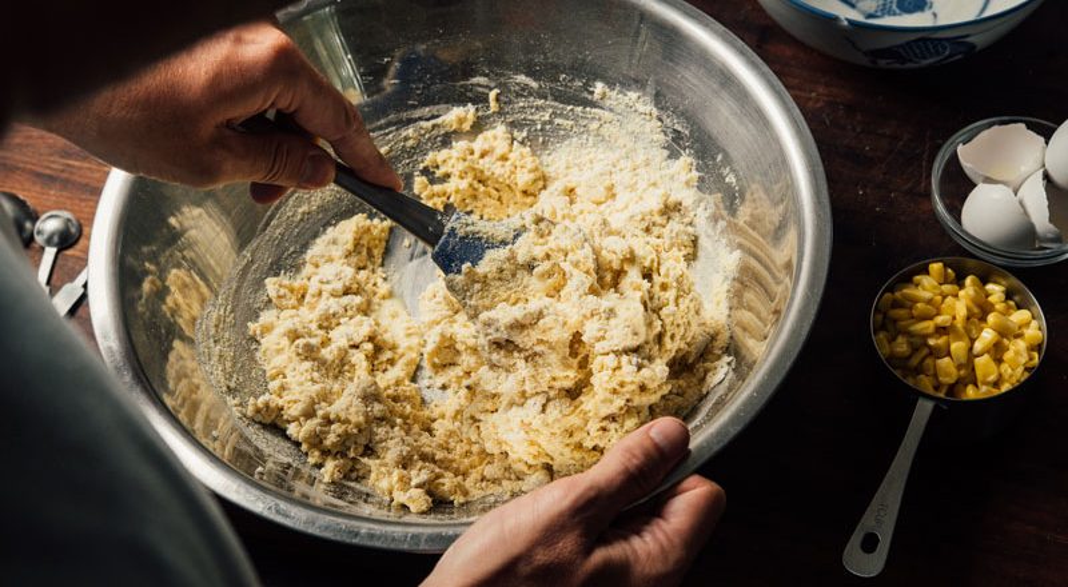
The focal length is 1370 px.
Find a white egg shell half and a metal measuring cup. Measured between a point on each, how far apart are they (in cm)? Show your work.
White egg shell half: pixel (1003, 155), depth ≈ 67.4 cm
Metal measuring cup: pixel (965, 410), depth ≈ 58.9 cm
Gap across the image ≈ 12.6 cm
Depth gap = 67.4 − 58.9 = 8.5 cm
Total distance = √(gap across the image² + depth gap²) = √(12.6² + 8.5²) = 15.2 cm
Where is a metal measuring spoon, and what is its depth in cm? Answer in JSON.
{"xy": [55, 239], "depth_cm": 70.3}
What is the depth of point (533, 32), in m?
0.708
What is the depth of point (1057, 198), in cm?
66.0
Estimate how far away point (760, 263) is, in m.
0.642
